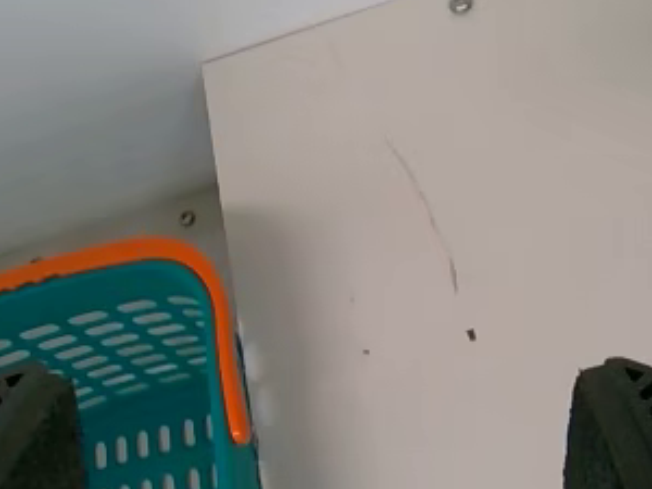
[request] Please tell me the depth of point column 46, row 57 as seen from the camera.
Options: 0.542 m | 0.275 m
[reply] 0.542 m
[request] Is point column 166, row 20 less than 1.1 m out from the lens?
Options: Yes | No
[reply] Yes
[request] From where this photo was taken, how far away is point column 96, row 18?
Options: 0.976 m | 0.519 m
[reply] 0.519 m
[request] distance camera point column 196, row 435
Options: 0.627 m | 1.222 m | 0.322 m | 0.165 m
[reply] 0.627 m
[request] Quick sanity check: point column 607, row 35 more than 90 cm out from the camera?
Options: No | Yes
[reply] No
